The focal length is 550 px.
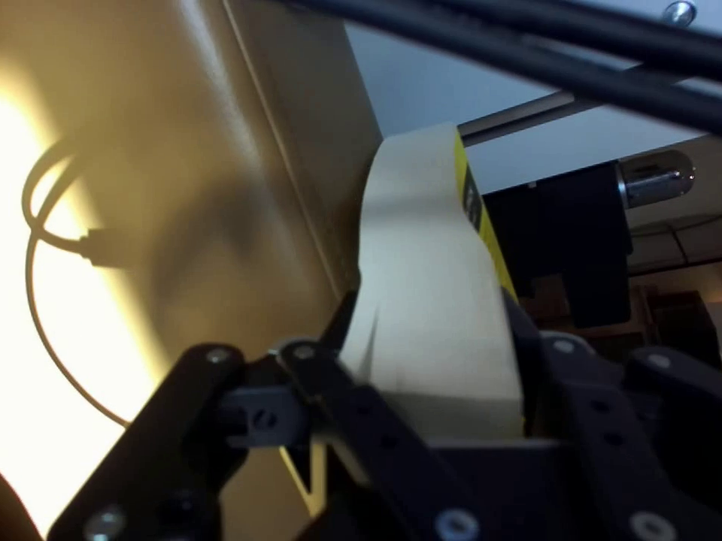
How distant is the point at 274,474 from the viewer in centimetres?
20.9

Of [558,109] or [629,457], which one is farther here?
[558,109]

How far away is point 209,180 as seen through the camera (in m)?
0.169

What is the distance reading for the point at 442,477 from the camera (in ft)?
0.256

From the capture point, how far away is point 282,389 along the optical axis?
114 mm

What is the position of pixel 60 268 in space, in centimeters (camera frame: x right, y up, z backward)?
(-11.7, 0.1, -20.7)

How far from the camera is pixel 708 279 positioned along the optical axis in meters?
4.242

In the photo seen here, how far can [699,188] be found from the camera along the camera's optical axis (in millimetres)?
4376

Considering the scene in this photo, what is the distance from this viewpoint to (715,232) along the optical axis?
4.419m

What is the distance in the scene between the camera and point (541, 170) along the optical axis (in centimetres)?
134.5

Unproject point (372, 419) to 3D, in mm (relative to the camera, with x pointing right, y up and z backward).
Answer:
(2, -25, -94)

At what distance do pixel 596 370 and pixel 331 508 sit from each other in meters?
0.067

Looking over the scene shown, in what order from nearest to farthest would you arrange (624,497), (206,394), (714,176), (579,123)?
(624,497) < (206,394) < (579,123) < (714,176)

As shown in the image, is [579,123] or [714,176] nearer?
[579,123]

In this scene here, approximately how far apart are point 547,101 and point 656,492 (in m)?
1.355

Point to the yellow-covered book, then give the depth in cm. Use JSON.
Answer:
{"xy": [434, 225], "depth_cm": 17.4}

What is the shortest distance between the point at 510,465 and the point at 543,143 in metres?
1.330

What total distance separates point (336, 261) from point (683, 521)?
0.123 meters
